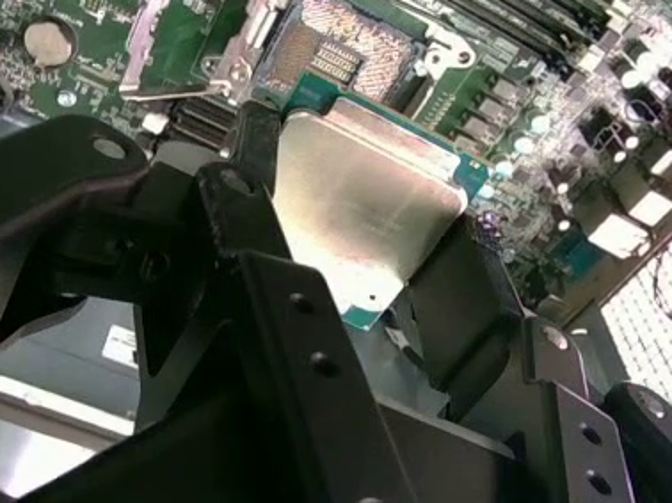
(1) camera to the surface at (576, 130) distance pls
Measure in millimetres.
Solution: 324mm.
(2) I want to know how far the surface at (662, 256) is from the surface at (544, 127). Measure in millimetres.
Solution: 78mm.
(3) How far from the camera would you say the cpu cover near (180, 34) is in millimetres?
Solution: 296mm.
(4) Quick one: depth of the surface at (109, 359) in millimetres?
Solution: 245mm.
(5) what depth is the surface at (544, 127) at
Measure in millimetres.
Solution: 315mm.
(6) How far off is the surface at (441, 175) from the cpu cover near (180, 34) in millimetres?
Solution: 183mm.
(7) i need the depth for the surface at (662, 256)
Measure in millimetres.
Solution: 317mm.
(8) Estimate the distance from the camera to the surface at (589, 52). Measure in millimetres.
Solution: 283mm.
